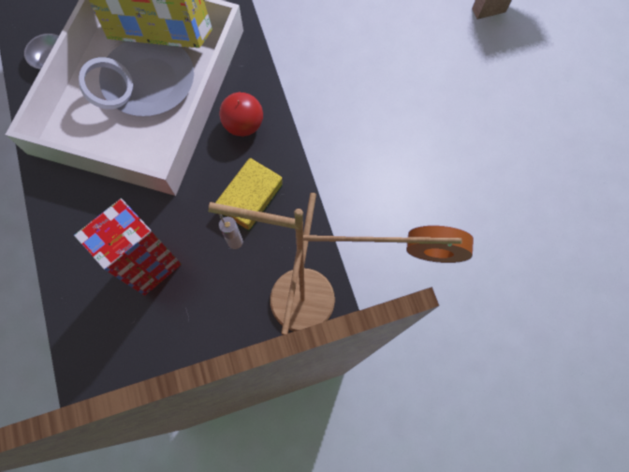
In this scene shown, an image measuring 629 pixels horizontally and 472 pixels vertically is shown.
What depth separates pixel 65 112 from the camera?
104.2 cm

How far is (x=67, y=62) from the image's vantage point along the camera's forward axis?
104.2cm

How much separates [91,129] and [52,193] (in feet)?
0.476

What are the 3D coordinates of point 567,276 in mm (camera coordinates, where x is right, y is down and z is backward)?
(950, 153, -1874)

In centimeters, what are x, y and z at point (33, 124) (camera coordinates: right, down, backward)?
(-52.9, -21.1, -99.4)

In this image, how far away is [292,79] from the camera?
2.117 m

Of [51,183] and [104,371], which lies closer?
[104,371]

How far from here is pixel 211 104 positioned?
3.428ft

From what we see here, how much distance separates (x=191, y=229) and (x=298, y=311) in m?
0.255

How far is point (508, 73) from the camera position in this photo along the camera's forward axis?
7.034 feet

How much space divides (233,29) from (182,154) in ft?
0.954

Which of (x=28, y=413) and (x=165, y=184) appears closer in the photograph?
(x=165, y=184)

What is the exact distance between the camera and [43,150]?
3.172 feet

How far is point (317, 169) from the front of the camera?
199.3 cm

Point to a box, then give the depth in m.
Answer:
[127,248], 0.760 m

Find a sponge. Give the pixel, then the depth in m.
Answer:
(251, 190), 0.961 m

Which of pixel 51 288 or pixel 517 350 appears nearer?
pixel 51 288

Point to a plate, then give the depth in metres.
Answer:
(150, 77), 1.066 metres

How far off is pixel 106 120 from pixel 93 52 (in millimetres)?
164

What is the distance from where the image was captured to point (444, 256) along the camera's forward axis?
1.842ft
